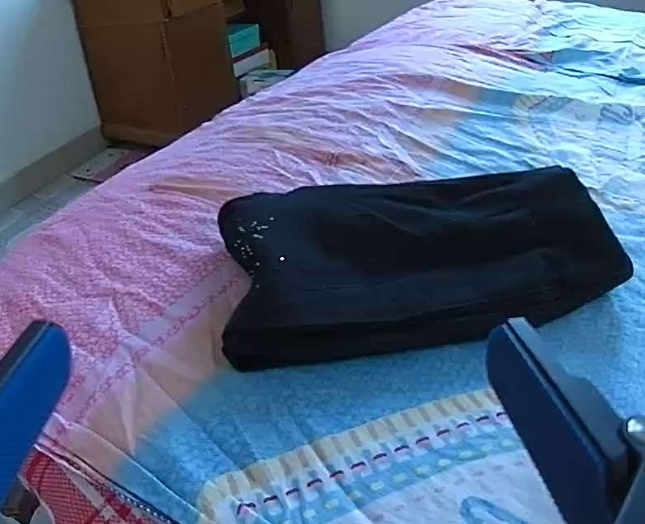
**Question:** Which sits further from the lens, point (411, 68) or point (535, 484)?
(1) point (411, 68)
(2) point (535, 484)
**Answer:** (1) point (411, 68)

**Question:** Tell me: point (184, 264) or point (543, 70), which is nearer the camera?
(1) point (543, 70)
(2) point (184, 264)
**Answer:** (2) point (184, 264)

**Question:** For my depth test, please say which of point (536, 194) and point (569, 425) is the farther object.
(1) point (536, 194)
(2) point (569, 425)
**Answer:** (1) point (536, 194)

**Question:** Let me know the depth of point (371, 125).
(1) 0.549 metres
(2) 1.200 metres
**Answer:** (1) 0.549 metres

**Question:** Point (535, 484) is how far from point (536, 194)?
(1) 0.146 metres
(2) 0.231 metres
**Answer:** (2) 0.231 metres

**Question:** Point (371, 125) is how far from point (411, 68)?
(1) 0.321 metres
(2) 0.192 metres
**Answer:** (2) 0.192 metres

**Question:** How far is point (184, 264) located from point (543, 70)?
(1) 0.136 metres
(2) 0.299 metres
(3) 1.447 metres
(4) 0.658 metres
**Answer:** (4) 0.658 metres

